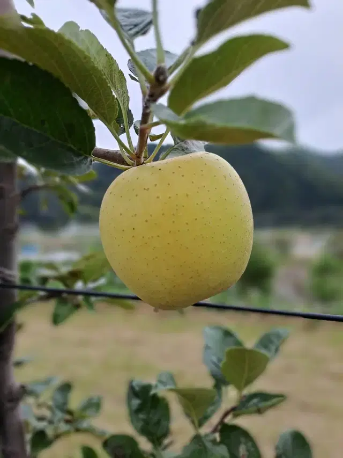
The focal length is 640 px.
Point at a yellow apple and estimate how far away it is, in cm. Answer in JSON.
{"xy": [177, 229], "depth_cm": 35.9}
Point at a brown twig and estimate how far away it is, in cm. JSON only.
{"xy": [146, 110], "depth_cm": 34.2}
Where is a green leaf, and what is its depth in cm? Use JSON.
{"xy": [231, 121], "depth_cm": 29.0}
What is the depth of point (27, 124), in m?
0.343
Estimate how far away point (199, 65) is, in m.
0.315
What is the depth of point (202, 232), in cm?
36.1
